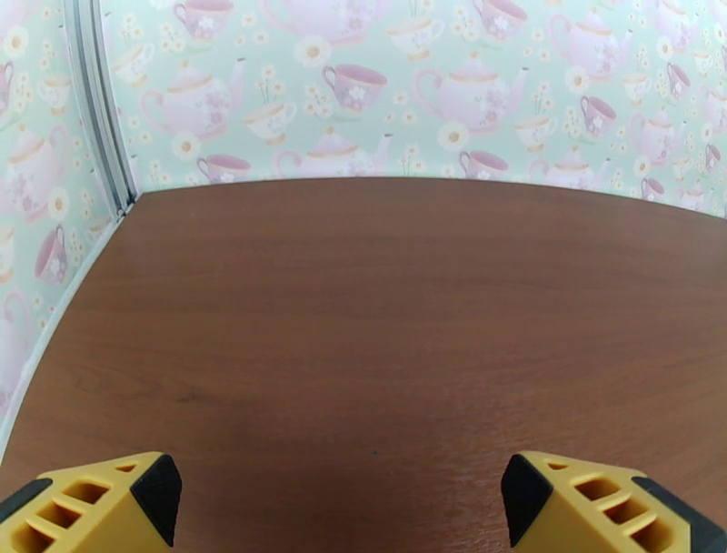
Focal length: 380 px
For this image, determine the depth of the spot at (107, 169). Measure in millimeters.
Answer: Close to 373 millimeters.
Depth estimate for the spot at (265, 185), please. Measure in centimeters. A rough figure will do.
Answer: The depth is 40 centimeters.
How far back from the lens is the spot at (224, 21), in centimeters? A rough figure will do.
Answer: Its depth is about 30 centimeters.
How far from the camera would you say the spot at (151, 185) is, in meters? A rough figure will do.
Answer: It's roughly 0.42 meters from the lens.
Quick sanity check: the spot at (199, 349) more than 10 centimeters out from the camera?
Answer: Yes
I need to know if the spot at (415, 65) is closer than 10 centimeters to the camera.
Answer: No
